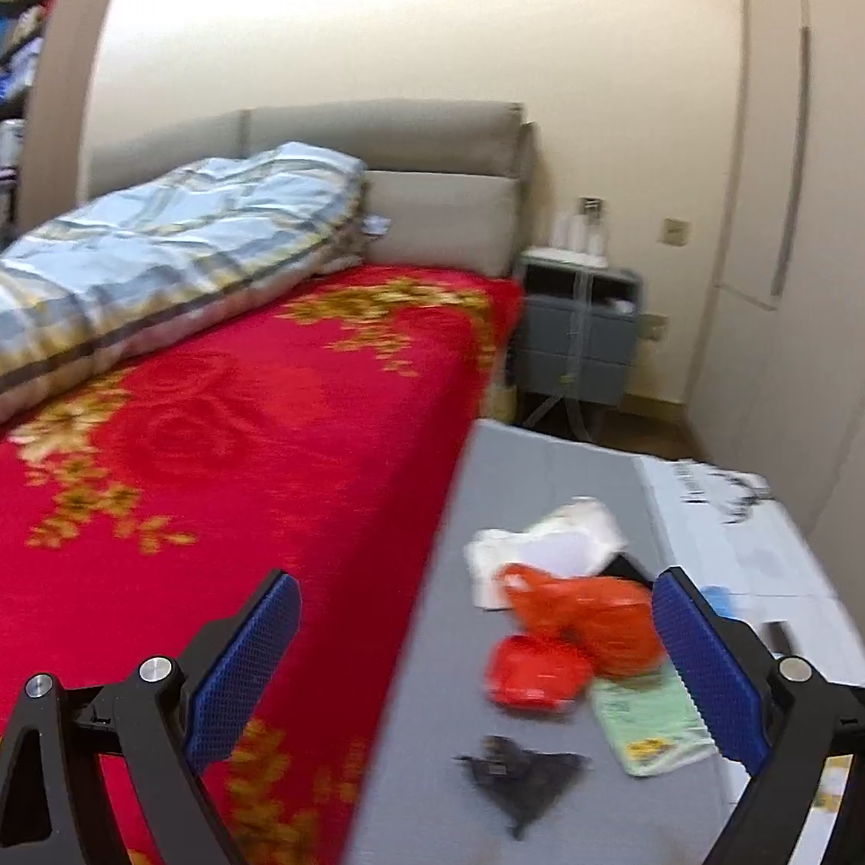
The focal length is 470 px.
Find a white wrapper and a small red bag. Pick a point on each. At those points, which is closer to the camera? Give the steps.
White wrapper: at (549, 545), depth ≈ 41.5 cm
Small red bag: at (535, 671), depth ≈ 30.0 cm
Comparison: 30.0 < 41.5
Closer to the camera: small red bag
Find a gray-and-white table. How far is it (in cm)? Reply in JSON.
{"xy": [539, 471], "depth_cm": 60.0}
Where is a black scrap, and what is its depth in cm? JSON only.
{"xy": [520, 772], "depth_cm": 24.0}
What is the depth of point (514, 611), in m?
0.35
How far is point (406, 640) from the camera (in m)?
0.34
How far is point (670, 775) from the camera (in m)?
0.25
